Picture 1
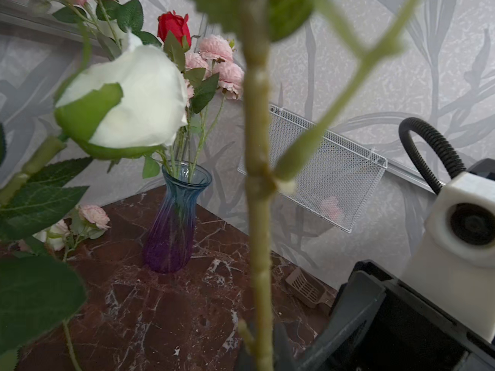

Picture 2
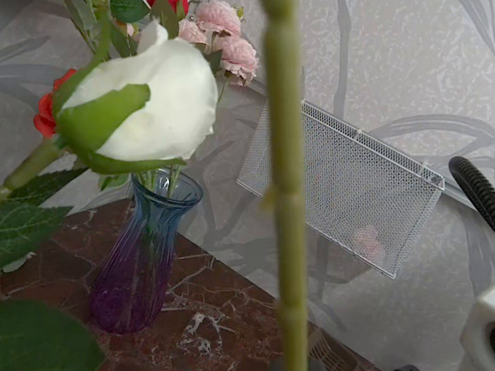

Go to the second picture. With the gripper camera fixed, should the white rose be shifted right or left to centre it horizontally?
right

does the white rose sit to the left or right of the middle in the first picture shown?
left

